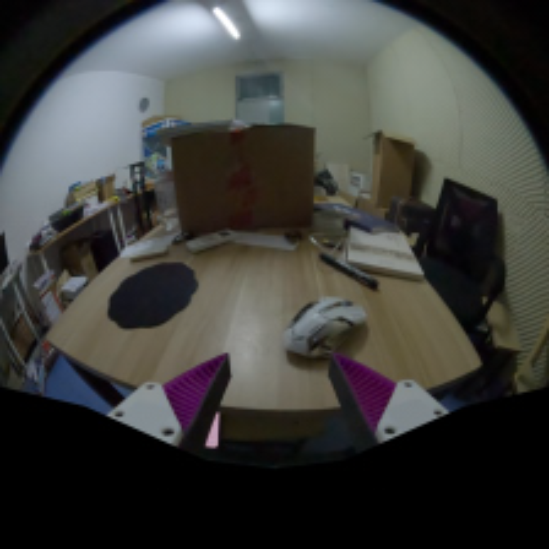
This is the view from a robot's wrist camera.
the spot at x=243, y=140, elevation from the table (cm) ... 27
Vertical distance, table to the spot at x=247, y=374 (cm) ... 0
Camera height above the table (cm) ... 22
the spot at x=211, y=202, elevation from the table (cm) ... 9
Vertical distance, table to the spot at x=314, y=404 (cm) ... 0
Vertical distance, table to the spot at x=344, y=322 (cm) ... 4
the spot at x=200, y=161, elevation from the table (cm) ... 22
